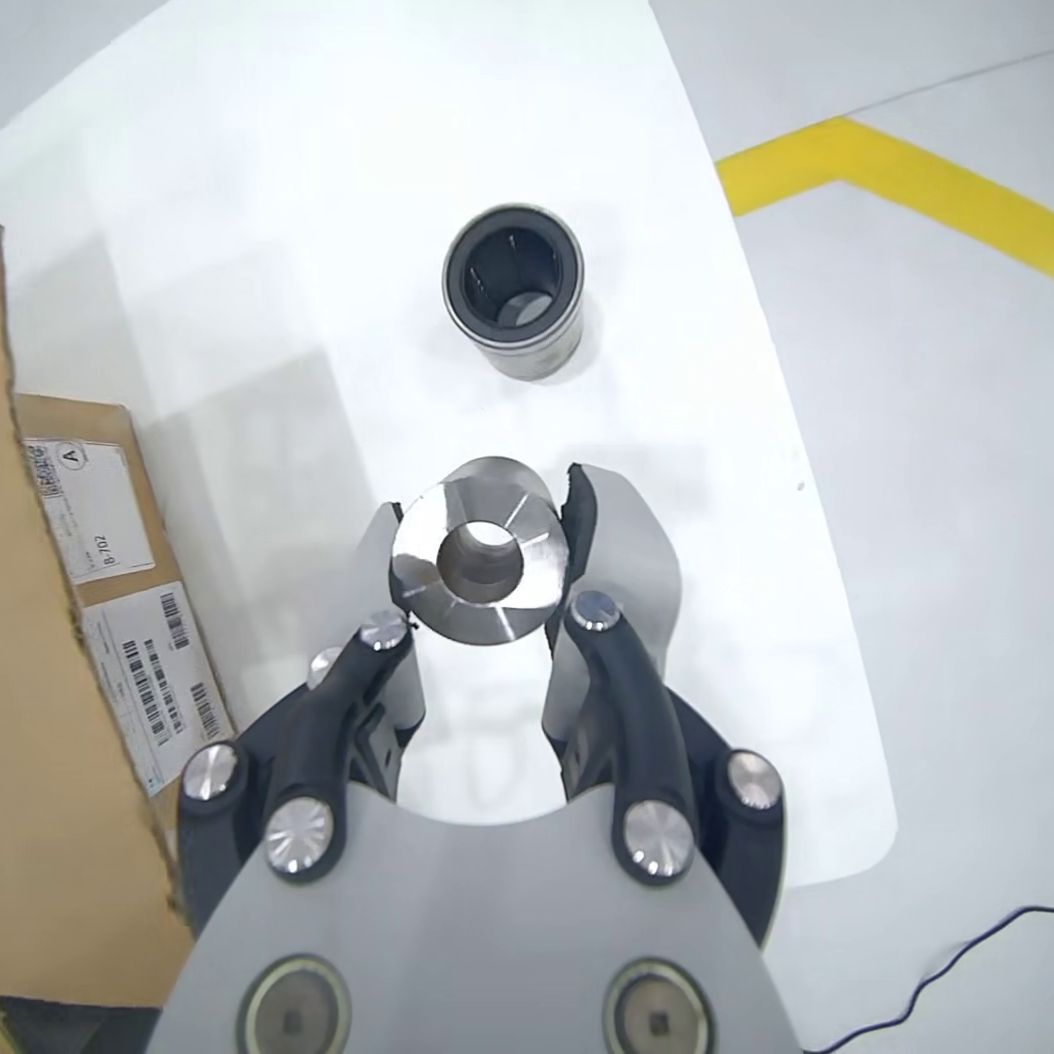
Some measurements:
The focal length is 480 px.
- How far should the jaws open to grab the short hollow silver metal cylinder seen at <478, 550>?
- 3.6 cm
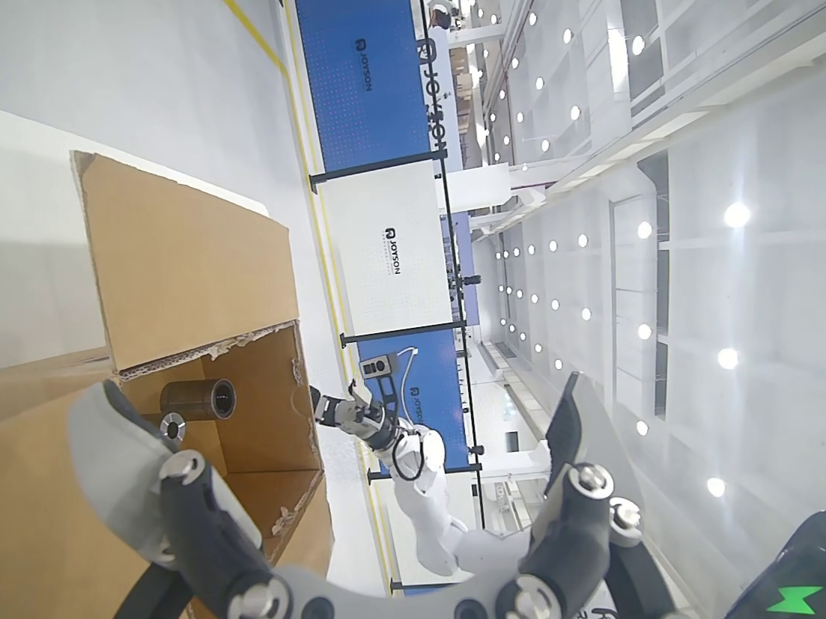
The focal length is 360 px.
- How far should the jaws open to grab the cylinder seen at <206, 399>?
- 4.8 cm
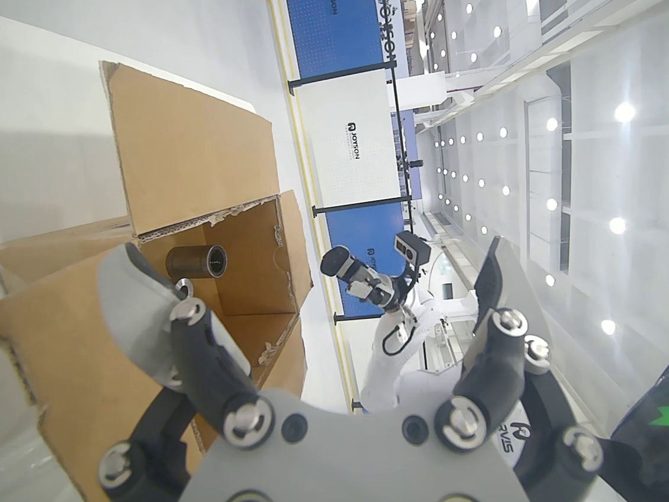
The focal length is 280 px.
- How far should the jaws open to grab the metal cylinder seen at <186, 262>?
- 4.8 cm
